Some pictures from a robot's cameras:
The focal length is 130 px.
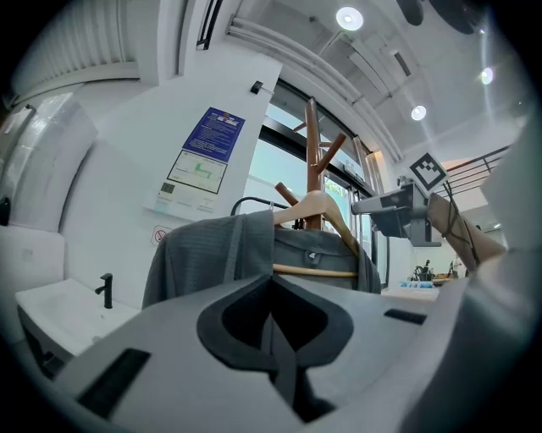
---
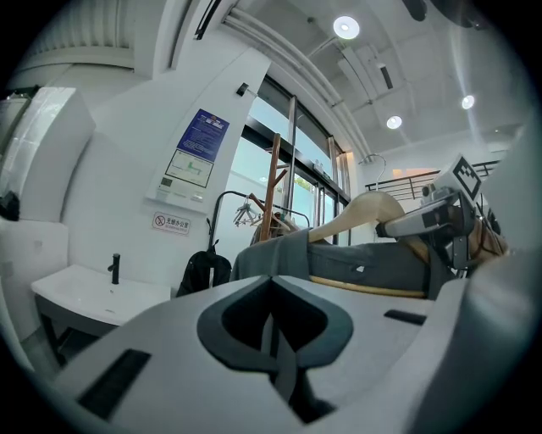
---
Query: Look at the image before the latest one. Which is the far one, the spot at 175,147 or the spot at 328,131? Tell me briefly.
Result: The spot at 328,131 is the more distant one.
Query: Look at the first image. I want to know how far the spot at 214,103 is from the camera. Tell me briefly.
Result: Depth: 791 mm.
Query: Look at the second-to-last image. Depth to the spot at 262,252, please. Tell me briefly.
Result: Depth: 158 mm.
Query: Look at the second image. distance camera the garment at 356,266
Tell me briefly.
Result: 167 mm from the camera.
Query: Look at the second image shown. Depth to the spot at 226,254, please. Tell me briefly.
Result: The depth is 1185 mm.
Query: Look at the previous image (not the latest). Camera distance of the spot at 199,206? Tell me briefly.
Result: I'd estimate 628 mm.
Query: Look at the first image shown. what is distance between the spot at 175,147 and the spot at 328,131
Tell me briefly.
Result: Estimated: 2949 mm.
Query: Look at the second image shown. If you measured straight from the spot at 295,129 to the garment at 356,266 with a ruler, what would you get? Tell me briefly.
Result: Roughly 2679 mm in a straight line.
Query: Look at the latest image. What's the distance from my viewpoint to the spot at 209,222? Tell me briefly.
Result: Approximately 853 mm.
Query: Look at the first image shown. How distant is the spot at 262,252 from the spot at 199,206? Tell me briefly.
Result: Just about 602 mm.
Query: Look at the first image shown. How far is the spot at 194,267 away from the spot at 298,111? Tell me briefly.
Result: Around 2929 mm, point to point.
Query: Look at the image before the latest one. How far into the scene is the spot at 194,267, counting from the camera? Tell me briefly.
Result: Roughly 130 mm.
